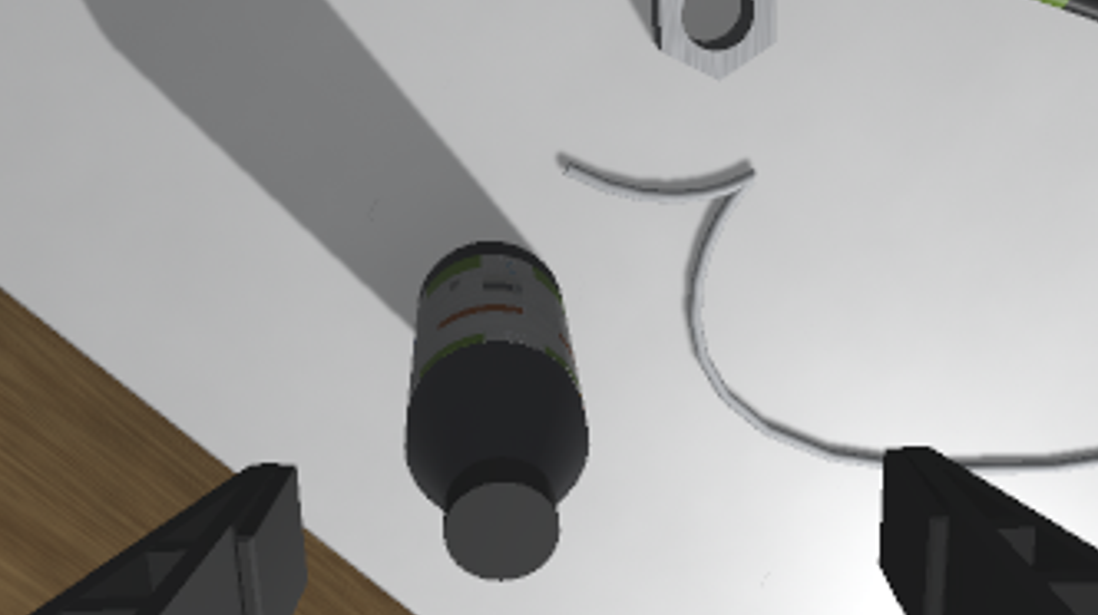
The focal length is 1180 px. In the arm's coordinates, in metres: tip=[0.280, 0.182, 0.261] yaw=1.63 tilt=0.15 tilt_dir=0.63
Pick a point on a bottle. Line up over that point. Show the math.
Bottle: pixel (494, 408)
Spot straight below the gripper: (514, 86)
Error right in the picture ≈ -0.013 m
Error up in the picture ≈ -0.063 m
Picture right, in the arm's axes = (cos(yaw), sin(yaw)) = (cos(1.63), sin(1.63)) = (-0.059, 0.998)
Picture up, in the arm's axes = (-sin(yaw), cos(yaw)) = (-0.998, -0.059)
Move = error right · picture right + error up · picture up = -0.013 · (-0.059, 0.998) + (-0.063) · (-0.998, -0.059) = (0.064, -0.009) m
Goal = tip + move = (0.280, 0.182) + (0.064, -0.009) = (0.344, 0.173) m
Length of the move = √(0.064² + (-0.009)²) = 0.065 m
Lined up before moving (within 0.02 m)? 0.065 ≥ 0.02, so no
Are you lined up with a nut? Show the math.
Nut: pixel (739, 34)
Spot straight below the gripper: (514, 86)
Error right in the picture ≈ 0.076 m
Error up in the picture ≈ 0.017 m
Picture right, in the arm's axes = (cos(yaw), sin(yaw)) = (cos(1.63), sin(1.63)) = (-0.059, 0.998)
Picture up, in the arm's axes = (-sin(yaw), cos(yaw)) = (-0.998, -0.059)
Move = error right · picture right + error up · picture up = 0.076 · (-0.059, 0.998) + 0.017 · (-0.998, -0.059) = (-0.021, 0.075) m
Goal = tip + move = (0.280, 0.182) + (-0.021, 0.075) = (0.259, 0.257) m
Length of the move = √((-0.021)² + 0.075²) = 0.078 m
Lined up (within 0.02 m)? 0.078 ≥ 0.02, so no
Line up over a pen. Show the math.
Pen: pixel (1083, 1)
Spot straight below the gripper: (514, 86)
Error right in the picture ≈ 0.200 m
Error up in the picture ≈ 0.022 m
Picture right, in the arm's axes = (cos(yaw), sin(yaw)) = (cos(1.63), sin(1.63)) = (-0.059, 0.998)
Picture up, in the arm's axes = (-sin(yaw), cos(yaw)) = (-0.998, -0.059)
Move = error right · picture right + error up · picture up = 0.200 · (-0.059, 0.998) + 0.022 · (-0.998, -0.059) = (-0.034, 0.198) m
Goal = tip + move = (0.280, 0.182) + (-0.034, 0.198) = (0.246, 0.380) m
Length of the move = √((-0.034)² + 0.198²) = 0.201 m
Lined up before moving (within 0.02 m)? 0.201 ≥ 0.02, so no
